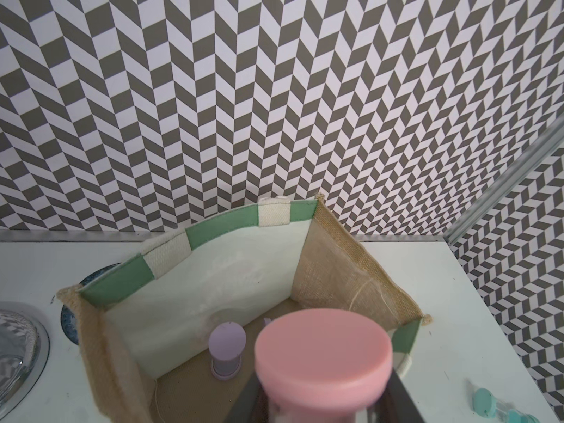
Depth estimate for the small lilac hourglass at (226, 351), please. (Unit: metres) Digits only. 0.290
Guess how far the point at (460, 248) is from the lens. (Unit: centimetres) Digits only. 69.9
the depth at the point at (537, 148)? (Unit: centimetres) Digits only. 49.8
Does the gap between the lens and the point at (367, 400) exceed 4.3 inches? No.
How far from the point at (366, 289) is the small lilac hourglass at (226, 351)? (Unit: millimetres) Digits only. 184
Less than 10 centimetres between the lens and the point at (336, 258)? No.
